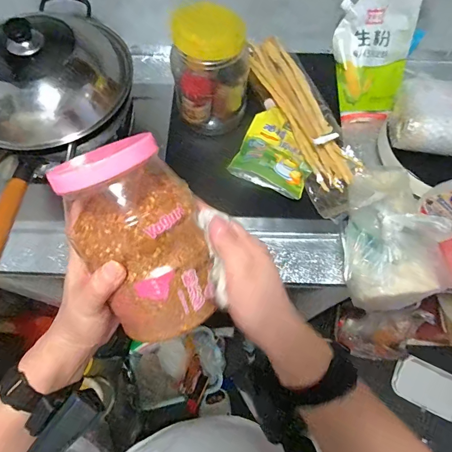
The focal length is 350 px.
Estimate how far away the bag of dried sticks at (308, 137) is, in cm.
66.0
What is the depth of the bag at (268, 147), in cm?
65.4
